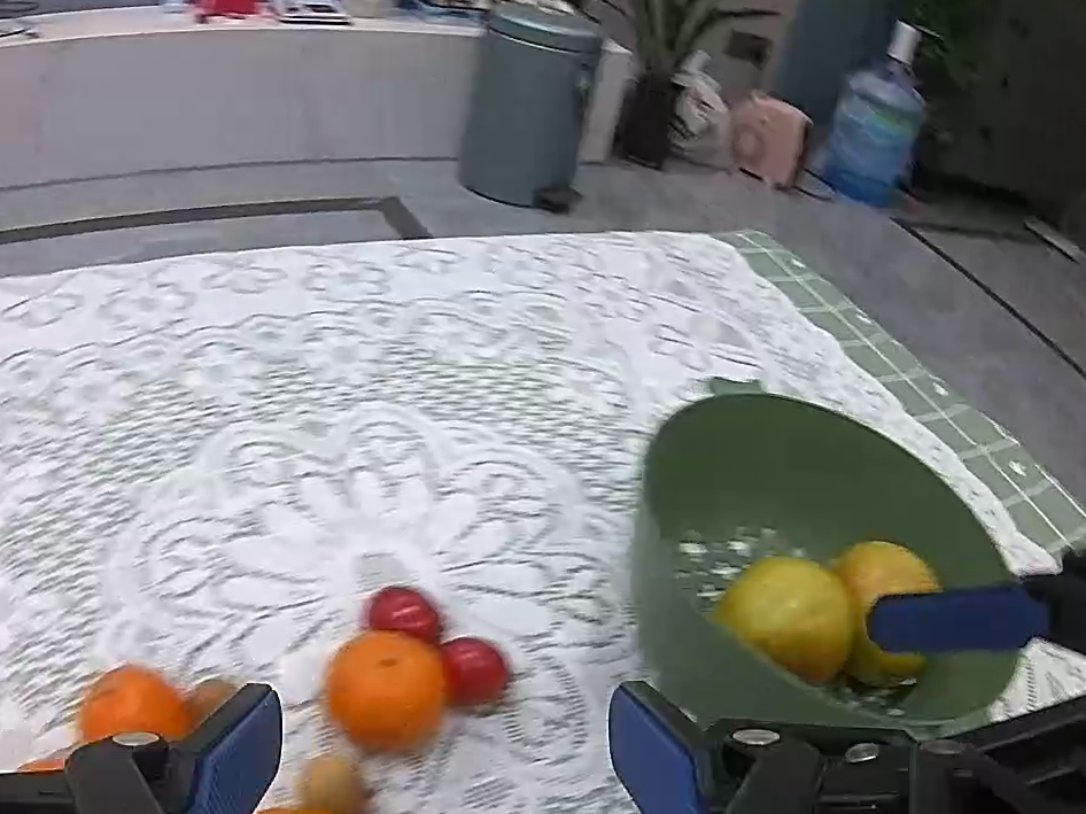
Looking at the picture, would you say the orange at pixel (385, 681) is left or right of the green plastic bowl at pixel (749, 473)?

left

can you tell me if the orange at pixel (385, 681) is down or up from the green plastic bowl at pixel (749, 473) in the picture?

down

With the gripper fingers opening to 3 centimetres, is the orange at pixel (385, 681) too wide to fit between them? Return a boolean.

true

